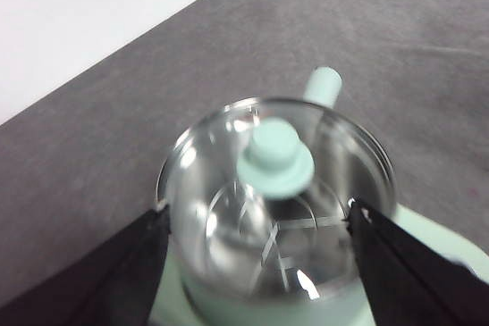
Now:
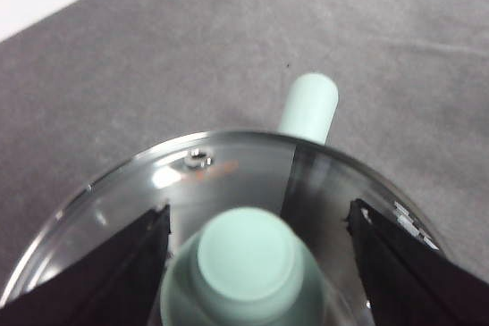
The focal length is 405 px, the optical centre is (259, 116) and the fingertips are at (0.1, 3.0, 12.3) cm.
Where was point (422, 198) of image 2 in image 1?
[415, 162]
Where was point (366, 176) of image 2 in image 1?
[350, 123]
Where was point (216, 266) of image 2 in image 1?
[261, 137]
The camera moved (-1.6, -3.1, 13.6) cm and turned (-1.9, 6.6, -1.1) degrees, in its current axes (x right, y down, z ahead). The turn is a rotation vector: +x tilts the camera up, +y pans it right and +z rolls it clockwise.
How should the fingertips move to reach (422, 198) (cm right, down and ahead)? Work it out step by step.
Match in image 1: (415, 162)
Lens distortion: small
Corrected for the turn = (415, 162) rotated by (1.9, -6.6, 1.1) degrees = (362, 149)
Disparity in x = 362 - 422 = -60 px
Pixels from centre = 362 - 259 = 103 px
Depth = (focal length * move right - pixels from centre * move ahead) / disparity = (405 * (-1.6) - 103 * 13.6) / (-60) = (-648 - 1400.8) / (-60) = -2048.8 / (-60) = 34.1 cm
Right of the camera: about 13.6 cm
Down from the camera: about 6.9 cm
Offset = (right, down, depth) - fingertips = (13.6, 6.9, 34.1) - (0.1, 3.0, 12.3) = (13.5, 3.9, 21.8) cm
Between the fingers? no
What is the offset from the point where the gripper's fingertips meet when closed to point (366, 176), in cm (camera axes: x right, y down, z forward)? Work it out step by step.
Match in image 1: (350, 123)
Lens distortion: small
Corrected for the turn = (350, 123) rotated by (1.9, -6.6, 1.1) degrees = (302, 111)
Disparity in y = 111 - 176 = -65 px
Pixels from centre = 111 - 116 = -5 px
Depth = (focal length * move down - pixels from centre * move ahead) / disparity = (405 * (-3.1) - (-5) * 13.6) / (-65) = (-1255.5 - (-68)) / (-65) = -1187.5 / (-65) = 18.3 cm
Right of the camera = (x - centre x) * depth / focal length = (366 - 259) * 18.3 / 405 = 4.8 cm
Down from the camera = (y - centre y) * depth / focal length = (176 - 116) * 18.3 / 405 = 2.7 cm
Offset = (right, down, depth) - fingertips = (4.8, 2.7, 18.3) - (0.1, 3.0, 12.3) = (4.7, -0.3, 6.0) cm
Between the fingers? no
